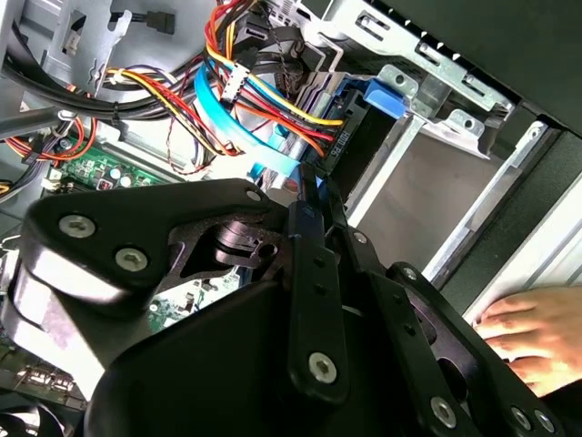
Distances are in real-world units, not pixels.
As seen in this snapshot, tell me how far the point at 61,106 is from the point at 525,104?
247 millimetres

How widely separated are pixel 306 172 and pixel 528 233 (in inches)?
4.04

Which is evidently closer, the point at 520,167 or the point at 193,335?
the point at 193,335

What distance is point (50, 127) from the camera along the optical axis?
267 millimetres

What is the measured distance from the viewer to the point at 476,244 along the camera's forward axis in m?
0.160

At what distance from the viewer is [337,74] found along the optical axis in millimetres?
170

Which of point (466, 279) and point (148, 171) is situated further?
point (148, 171)

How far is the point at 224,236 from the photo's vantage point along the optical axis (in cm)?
10.8

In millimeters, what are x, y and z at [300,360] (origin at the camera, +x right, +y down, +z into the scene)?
(2, 26, 64)

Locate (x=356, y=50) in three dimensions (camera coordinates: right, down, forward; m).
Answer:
(0.031, -0.077, 0.166)

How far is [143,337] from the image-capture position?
6.9cm

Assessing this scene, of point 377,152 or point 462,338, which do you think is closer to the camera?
point 462,338

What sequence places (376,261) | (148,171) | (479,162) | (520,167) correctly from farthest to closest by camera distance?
(148,171), (479,162), (520,167), (376,261)

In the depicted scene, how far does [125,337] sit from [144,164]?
0.865ft

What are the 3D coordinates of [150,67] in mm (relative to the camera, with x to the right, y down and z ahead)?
(-102, -109, 261)

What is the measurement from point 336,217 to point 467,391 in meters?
0.066

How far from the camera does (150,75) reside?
0.266 meters

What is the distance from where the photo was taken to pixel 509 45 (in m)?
0.130

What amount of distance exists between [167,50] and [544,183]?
10.55 inches

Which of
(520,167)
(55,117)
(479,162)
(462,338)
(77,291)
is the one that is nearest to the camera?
(77,291)

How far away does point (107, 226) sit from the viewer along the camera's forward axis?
74 mm

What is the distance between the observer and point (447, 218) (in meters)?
0.204

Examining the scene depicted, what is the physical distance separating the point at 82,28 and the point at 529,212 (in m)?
0.268
